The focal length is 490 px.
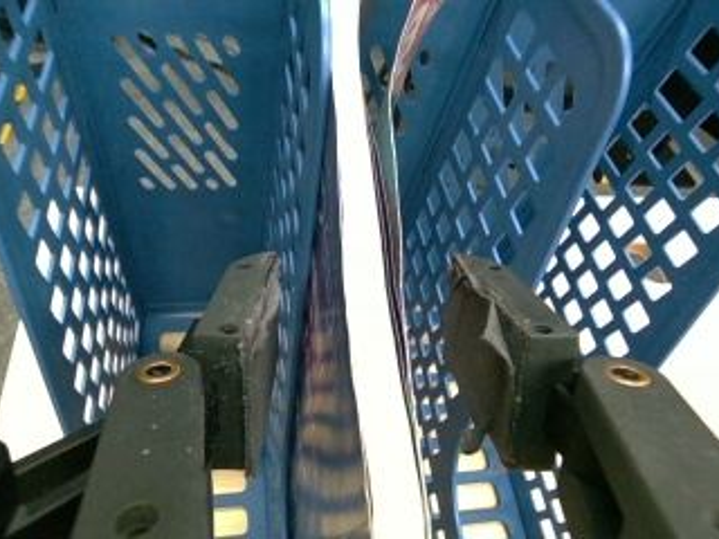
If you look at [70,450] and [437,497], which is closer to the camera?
[70,450]

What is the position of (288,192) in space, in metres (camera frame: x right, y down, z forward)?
(-0.027, -0.030, 0.186)

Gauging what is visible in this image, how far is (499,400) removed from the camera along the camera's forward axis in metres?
0.085

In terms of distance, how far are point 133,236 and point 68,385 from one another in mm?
121

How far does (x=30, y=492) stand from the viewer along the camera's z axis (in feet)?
0.192

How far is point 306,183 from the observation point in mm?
142

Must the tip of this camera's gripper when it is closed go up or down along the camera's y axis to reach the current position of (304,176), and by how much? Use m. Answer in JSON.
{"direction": "up", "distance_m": 0.036}

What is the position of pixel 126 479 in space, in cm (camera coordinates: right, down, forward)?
(-2.5, 2.3, 5.1)

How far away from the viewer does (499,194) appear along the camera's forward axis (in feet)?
0.650

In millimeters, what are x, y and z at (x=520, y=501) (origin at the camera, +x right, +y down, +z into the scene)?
(106, 154, 330)

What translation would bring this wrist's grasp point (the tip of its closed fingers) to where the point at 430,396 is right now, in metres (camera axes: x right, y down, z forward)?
(0.037, 0.061, 0.152)

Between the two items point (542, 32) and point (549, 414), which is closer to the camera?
point (549, 414)

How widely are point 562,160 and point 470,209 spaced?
0.060 metres

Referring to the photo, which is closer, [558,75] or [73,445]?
[73,445]

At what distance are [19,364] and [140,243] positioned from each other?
0.434 ft

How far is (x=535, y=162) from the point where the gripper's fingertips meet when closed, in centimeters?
9.9

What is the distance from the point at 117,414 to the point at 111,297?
20.5 centimetres

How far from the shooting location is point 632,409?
6.6 centimetres

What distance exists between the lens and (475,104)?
212 mm

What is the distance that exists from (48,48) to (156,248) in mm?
144

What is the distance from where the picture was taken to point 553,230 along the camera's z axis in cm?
16.6

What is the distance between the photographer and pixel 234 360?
0.073 m

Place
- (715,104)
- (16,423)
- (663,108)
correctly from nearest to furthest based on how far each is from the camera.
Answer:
(715,104), (663,108), (16,423)

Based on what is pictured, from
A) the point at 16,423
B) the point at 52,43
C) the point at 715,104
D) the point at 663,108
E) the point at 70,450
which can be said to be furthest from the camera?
the point at 16,423

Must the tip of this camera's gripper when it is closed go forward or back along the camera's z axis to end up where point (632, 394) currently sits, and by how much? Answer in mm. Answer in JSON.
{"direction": "back", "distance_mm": 45}

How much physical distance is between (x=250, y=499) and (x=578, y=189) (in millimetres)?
258

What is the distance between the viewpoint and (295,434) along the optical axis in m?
0.194
